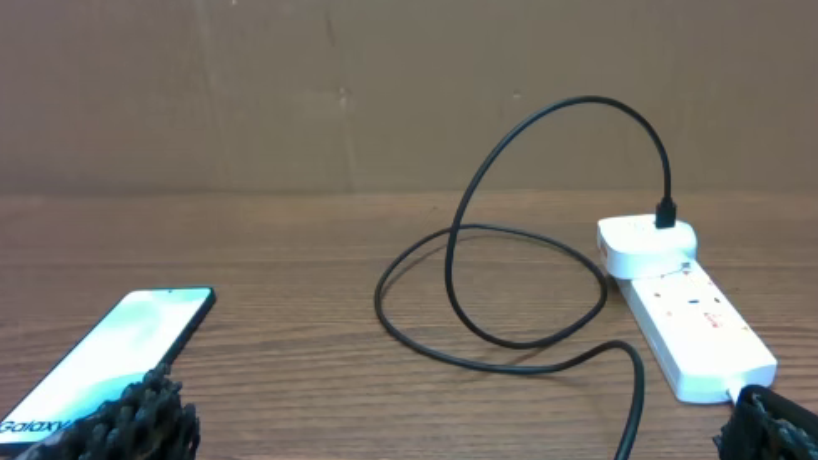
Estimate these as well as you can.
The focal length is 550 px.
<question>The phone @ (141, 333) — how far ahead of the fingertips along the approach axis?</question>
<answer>25.4 cm ahead.</answer>
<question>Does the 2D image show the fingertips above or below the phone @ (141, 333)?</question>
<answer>The fingertips appear below the phone @ (141, 333) in the 2D image.</answer>
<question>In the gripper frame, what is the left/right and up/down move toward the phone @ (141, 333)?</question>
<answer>It's 24.5 cm left and 17.8 cm down in the gripper's frame.</answer>
